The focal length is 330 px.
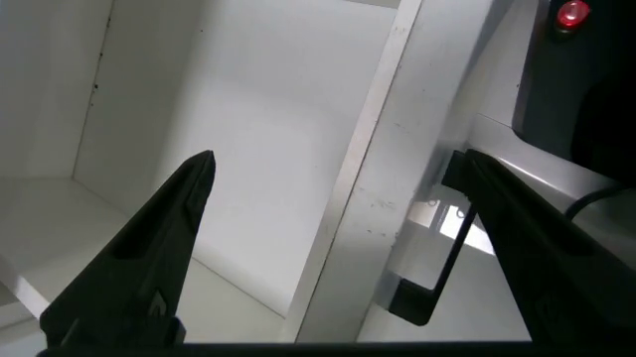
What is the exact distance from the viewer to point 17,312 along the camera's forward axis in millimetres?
205
